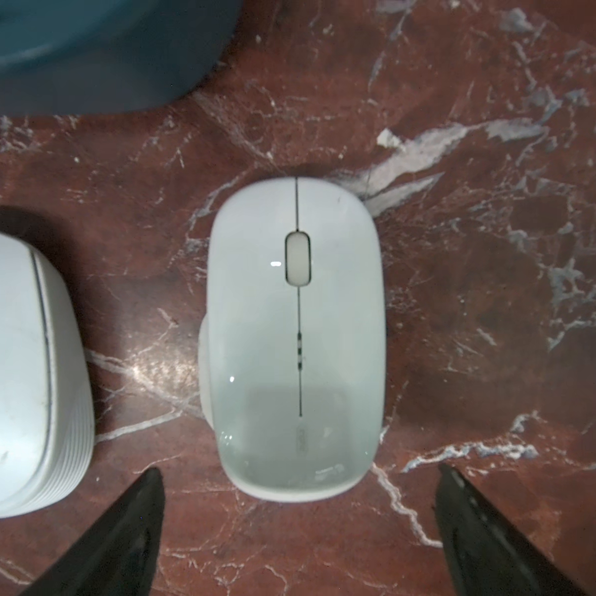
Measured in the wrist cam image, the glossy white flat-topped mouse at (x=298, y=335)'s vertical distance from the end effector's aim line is 3.4 centimeters up.
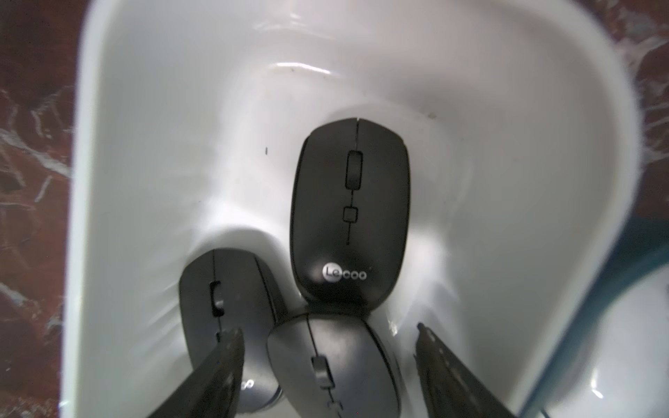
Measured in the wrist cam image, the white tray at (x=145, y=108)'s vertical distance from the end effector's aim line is 7.9 centimeters up.
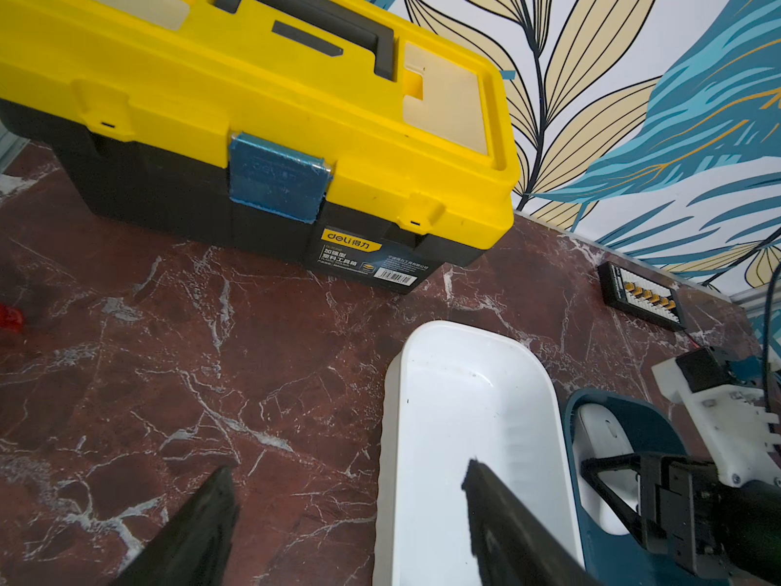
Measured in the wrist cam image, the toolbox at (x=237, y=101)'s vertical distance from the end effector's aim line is 9.5 centimeters up.
